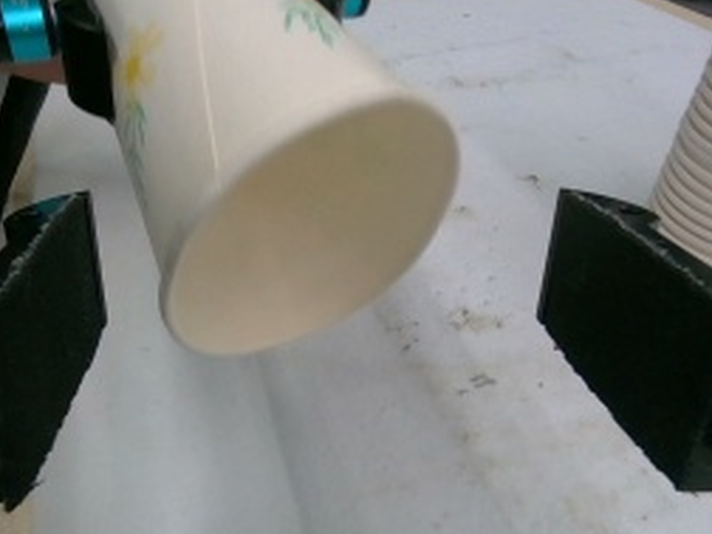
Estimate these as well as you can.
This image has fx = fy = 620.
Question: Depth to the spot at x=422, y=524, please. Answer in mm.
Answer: Approx. 189 mm

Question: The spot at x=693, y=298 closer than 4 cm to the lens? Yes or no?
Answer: No

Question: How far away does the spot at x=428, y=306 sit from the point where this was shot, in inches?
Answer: Approx. 10.3 in

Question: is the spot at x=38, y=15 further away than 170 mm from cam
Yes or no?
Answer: No

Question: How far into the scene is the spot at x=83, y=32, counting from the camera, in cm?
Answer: Approx. 12.2 cm

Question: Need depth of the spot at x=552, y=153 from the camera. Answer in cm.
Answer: Approx. 35.7 cm

